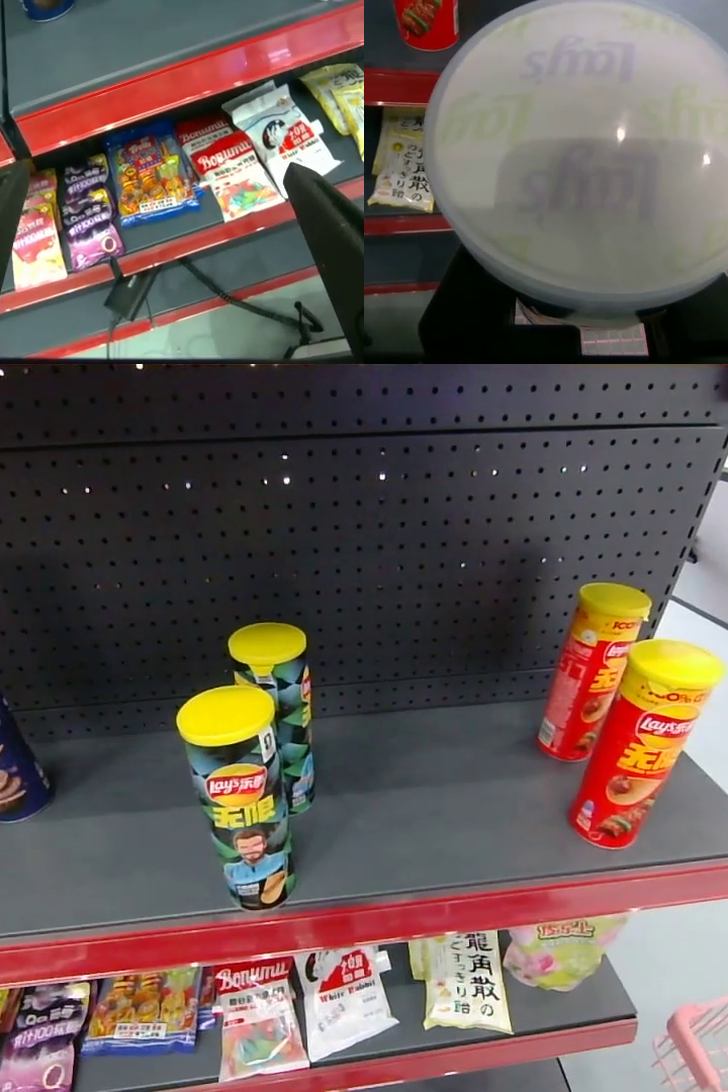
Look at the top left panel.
Let me know the depth of the snack bags near (89,211). Answer: Roughly 67.3 centimetres.
Check: pixel (156,282) nearer than 40 centimetres to camera? Answer: No.
camera to pixel (231,79) distance pls Answer: Roughly 32.6 centimetres.
How far away from the viewer does pixel (297,277) sit? Answer: Roughly 101.9 centimetres.
Pixel (196,123) or pixel (137,16), which one's closer? Answer: Pixel (137,16).
How far away does pixel (288,314) sit from the point where this was shot? Answer: Roughly 101.3 centimetres.
